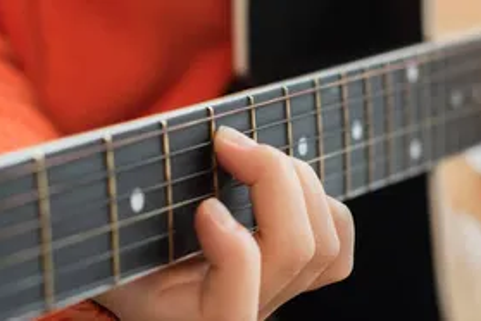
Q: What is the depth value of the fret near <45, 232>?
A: about 52.7 cm
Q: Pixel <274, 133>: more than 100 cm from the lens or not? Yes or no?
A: no
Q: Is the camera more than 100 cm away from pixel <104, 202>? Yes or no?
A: no
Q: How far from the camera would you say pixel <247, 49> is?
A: about 71.0 cm
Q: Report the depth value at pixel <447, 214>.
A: about 78.3 cm
